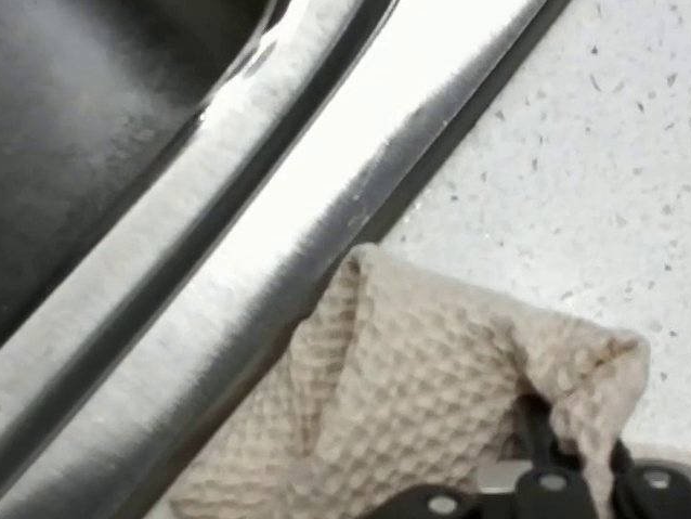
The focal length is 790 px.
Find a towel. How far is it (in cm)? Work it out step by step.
Pixel: (411, 381)
Edge pixels: (208, 443), (648, 355)
Apparent size = sqrt((648 - 208)^2 + (443 - 355)^2) = 449 px
Actual size ≈ 10.1 cm
Depth = focal length * actual size / apparent size = 790 * 10.1 / 449 = 17.8 cm
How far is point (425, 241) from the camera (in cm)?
20.2
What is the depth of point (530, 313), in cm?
17.1
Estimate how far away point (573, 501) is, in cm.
12.3
